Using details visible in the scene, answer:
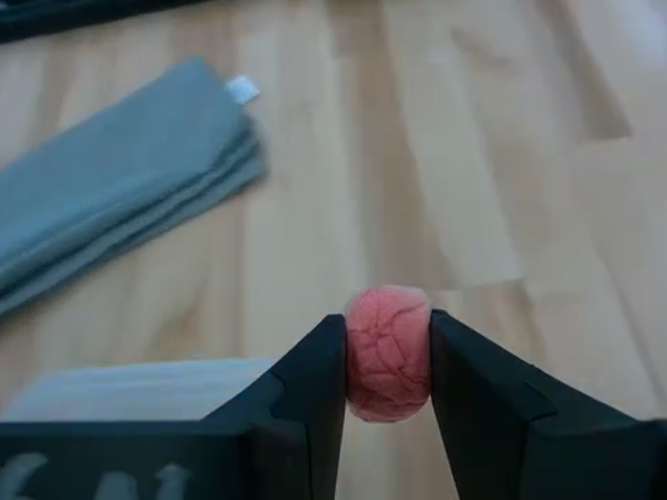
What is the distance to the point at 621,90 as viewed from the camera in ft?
0.929

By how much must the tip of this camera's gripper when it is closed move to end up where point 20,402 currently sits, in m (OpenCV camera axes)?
(-0.125, 0.035, 0.052)

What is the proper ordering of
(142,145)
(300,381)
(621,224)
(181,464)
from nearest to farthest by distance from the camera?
(181,464), (300,381), (621,224), (142,145)

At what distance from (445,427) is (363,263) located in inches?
6.79

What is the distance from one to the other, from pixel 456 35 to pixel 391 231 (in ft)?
0.556

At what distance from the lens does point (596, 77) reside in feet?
0.955

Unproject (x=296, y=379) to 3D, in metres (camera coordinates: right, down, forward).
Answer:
(-0.006, 0.020, 0.071)

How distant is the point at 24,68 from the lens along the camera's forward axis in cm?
39.7

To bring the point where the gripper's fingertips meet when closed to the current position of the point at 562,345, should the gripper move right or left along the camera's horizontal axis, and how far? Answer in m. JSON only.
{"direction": "right", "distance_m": 0.102}

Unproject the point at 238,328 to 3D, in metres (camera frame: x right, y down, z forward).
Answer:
(-0.054, 0.044, 0.254)

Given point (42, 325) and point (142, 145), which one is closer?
point (42, 325)

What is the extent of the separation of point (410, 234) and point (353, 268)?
39mm

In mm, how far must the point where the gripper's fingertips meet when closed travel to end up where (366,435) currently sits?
129

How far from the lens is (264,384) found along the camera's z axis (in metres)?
0.070

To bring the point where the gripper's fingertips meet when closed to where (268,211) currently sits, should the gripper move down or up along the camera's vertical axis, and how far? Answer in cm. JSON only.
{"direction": "up", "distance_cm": 4.4}

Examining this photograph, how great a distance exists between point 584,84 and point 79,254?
13.44 inches

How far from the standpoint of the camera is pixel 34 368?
0.865ft

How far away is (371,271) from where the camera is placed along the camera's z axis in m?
0.256

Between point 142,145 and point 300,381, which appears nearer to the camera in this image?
point 300,381

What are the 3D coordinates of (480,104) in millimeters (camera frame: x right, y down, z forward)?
(97, -96, 296)

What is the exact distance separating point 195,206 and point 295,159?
72mm

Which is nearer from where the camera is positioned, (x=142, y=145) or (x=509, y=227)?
(x=509, y=227)

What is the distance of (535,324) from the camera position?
0.228 metres

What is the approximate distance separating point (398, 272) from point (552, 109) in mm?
151

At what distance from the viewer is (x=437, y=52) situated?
0.324 meters

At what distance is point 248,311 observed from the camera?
0.258 meters

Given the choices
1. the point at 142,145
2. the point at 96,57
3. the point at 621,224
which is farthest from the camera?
the point at 96,57
